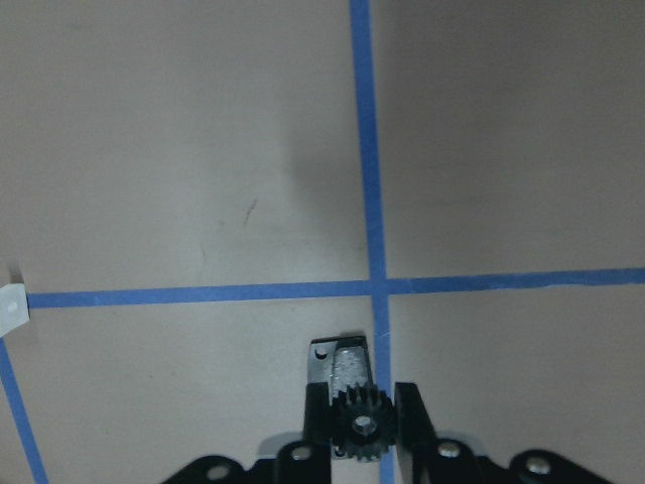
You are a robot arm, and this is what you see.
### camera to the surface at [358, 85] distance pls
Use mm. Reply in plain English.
Along the camera's viewing axis, the surface at [358, 85] is 245 mm out.

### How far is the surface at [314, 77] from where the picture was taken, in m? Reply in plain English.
The depth of the surface at [314, 77] is 0.244 m.

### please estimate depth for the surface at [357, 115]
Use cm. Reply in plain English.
In camera coordinates, the surface at [357, 115] has a depth of 24.9 cm.

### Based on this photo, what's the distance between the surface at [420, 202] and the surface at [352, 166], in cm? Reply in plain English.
The distance from the surface at [420, 202] to the surface at [352, 166] is 4.3 cm.

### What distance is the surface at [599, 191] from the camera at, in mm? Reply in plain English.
Seen from the camera, the surface at [599, 191] lies at a depth of 258 mm.

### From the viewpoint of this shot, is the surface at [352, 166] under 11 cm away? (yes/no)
No

